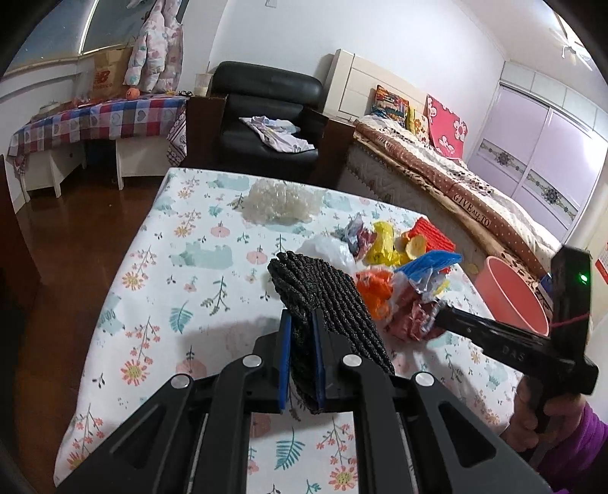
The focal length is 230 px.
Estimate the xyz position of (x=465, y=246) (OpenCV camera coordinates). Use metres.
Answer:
(0.566, -0.040, 0.669)

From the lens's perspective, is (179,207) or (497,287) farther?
(497,287)

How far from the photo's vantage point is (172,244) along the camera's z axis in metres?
0.225

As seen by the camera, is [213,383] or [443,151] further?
[443,151]

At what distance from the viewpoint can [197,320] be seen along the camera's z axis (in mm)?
175

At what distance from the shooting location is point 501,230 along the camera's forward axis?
22.69 inches

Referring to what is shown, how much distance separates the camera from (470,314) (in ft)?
0.591

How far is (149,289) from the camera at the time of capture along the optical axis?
0.577ft

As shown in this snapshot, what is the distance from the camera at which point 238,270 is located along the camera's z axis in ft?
0.755

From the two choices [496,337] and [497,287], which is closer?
[496,337]

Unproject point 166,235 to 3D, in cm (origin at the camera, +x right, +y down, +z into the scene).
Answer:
(-15.3, -2.5, 23.2)

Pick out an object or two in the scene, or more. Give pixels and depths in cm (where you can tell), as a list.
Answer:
- black foam net (326,300)
- pink bin (510,294)
- table (159,274): 19.3 cm

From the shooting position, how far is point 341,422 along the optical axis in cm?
14.0

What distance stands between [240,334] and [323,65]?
203.4 centimetres

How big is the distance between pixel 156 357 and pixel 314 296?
4.98 inches

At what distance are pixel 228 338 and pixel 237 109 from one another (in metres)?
1.527

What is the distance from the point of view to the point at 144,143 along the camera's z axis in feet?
3.018

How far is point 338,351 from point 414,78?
2.503m
